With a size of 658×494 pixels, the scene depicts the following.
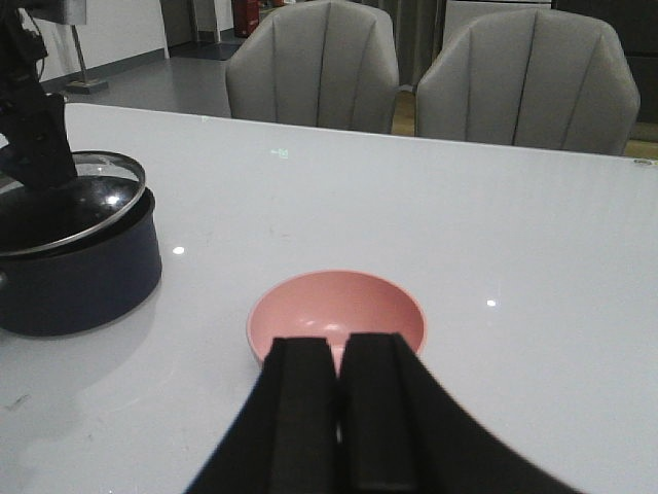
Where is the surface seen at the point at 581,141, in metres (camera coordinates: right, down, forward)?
(0.574, -0.210, 1.149)

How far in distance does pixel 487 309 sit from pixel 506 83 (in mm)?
909

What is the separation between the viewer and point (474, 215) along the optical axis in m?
0.647

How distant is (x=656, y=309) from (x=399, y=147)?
478mm

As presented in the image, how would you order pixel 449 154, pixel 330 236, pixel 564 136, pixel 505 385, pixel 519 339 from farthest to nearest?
pixel 564 136 > pixel 449 154 > pixel 330 236 > pixel 519 339 > pixel 505 385

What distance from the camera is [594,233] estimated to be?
1.986ft

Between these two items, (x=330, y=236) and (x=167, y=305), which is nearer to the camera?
(x=167, y=305)

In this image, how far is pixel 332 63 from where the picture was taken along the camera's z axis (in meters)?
1.382

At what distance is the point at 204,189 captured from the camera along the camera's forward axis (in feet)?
2.358

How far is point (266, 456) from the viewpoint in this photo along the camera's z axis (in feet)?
0.250

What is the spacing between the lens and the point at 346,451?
0.275ft

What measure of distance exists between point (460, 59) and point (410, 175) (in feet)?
1.932

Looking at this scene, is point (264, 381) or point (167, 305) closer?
point (264, 381)

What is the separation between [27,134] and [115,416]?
0.226 m

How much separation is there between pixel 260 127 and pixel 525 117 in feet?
2.206

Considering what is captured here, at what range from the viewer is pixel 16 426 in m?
0.368

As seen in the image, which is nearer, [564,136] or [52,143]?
[52,143]

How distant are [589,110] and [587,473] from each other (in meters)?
0.992

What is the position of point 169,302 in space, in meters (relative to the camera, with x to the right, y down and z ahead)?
(-0.153, 0.065, 0.493)

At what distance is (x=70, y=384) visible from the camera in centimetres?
40.3

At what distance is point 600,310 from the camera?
48.0cm

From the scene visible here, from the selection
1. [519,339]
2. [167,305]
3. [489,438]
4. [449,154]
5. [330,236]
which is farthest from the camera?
[449,154]

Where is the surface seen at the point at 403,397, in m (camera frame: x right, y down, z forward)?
(0.014, 0.030, 0.092)
